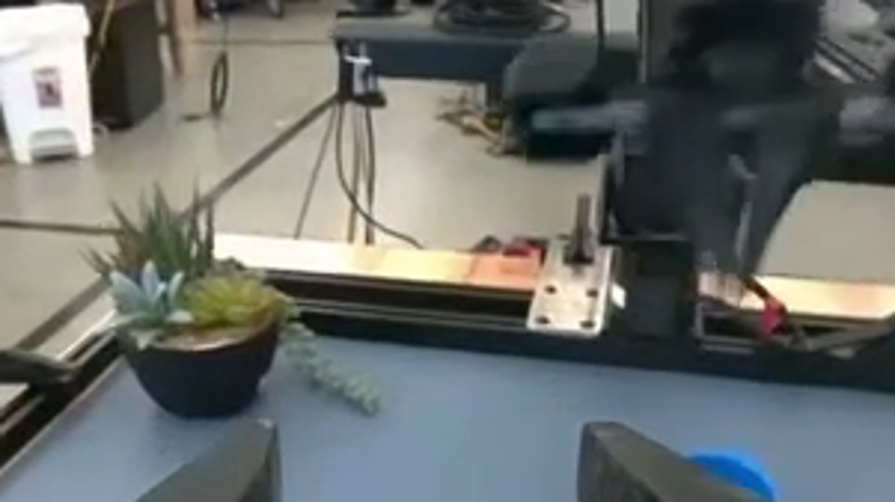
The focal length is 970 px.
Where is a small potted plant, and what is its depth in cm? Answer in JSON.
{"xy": [206, 325], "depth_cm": 57.5}
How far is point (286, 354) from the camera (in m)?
0.668
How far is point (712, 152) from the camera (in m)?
0.382
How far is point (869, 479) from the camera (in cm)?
51.5
